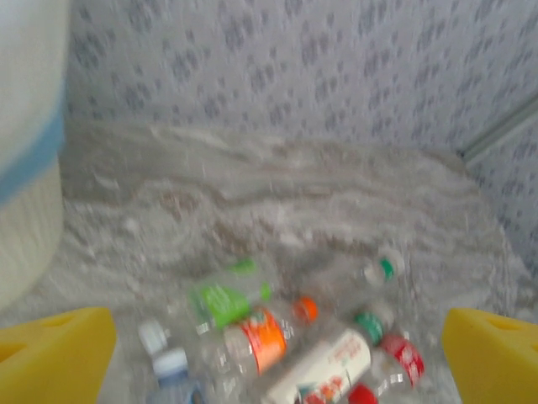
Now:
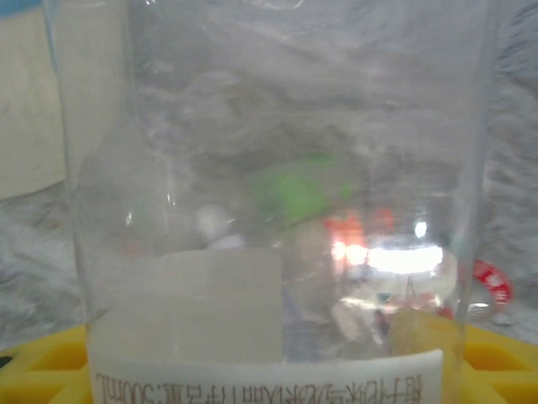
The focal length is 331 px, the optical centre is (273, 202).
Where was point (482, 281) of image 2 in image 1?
[398, 359]
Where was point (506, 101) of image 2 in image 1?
[421, 174]
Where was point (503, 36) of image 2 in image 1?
[410, 122]
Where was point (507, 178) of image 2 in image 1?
[425, 247]
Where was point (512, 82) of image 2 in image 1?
[425, 156]
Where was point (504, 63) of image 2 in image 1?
[417, 140]
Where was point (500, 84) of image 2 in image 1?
[415, 159]
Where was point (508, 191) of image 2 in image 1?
[426, 258]
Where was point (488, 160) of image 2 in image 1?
[408, 231]
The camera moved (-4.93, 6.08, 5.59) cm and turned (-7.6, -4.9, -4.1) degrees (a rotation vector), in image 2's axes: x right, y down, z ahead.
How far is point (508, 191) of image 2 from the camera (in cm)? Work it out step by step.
Match in image 1: (426, 258)
Lens distortion: small
Corrected for the turn = (426, 258) rotated by (7.6, 4.9, 4.1) degrees = (456, 227)
Parallax in x = 456 - 508 = -52 px
Pixels from centre = 456 - 273 = 183 px
Depth = (focal length * move right - pixels from centre * move ahead) / parallax = (331 * (-4.93) - 183 * 5.59) / (-52) = (-1631.83 - 1022.97) / (-52) = -2654.8 / (-52) = 51.1 cm
